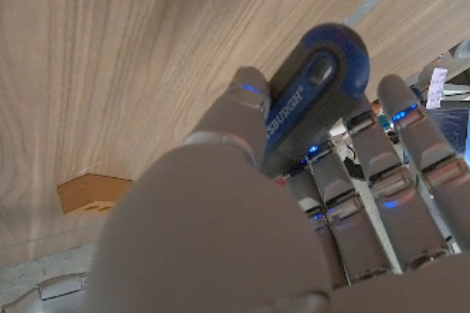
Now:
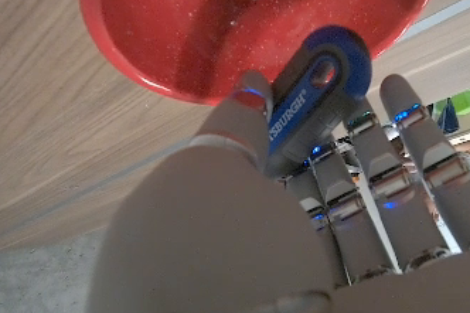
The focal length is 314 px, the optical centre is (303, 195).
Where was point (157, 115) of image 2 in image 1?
[294, 4]
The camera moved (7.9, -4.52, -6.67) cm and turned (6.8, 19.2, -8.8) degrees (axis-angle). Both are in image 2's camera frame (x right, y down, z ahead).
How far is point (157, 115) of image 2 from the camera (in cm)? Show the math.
Same point in image 1: (294, 4)
Lens distortion: small, but non-square pixels can throw off triangulation
Depth ≈ 33.6 cm
